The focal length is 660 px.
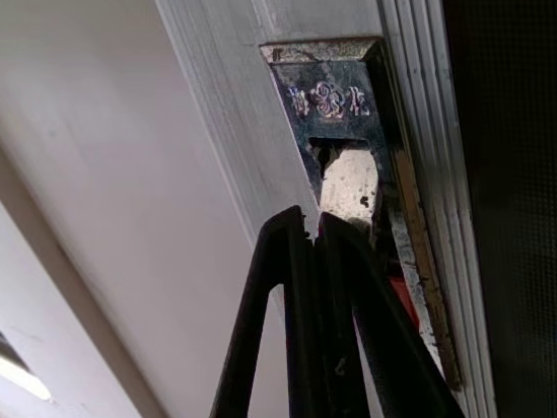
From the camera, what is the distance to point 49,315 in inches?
41.18

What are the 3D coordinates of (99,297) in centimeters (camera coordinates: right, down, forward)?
(-26.7, 13.3, 96.8)

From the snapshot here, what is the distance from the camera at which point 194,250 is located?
0.698m

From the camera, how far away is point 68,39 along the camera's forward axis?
1.961ft

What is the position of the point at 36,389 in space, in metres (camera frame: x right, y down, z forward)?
(-0.573, 0.425, 1.511)

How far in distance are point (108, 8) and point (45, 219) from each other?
0.452m

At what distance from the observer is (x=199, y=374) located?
35.93 inches

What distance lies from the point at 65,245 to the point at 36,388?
753mm

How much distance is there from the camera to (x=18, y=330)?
1220 mm

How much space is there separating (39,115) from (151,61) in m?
0.245

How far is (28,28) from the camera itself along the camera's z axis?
63.1 centimetres

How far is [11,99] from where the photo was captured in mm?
746

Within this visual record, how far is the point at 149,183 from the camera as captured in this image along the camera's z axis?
26.40 inches

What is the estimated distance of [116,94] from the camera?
60.8 cm

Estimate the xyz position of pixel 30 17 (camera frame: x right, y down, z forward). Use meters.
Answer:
(-0.230, -0.177, 0.615)
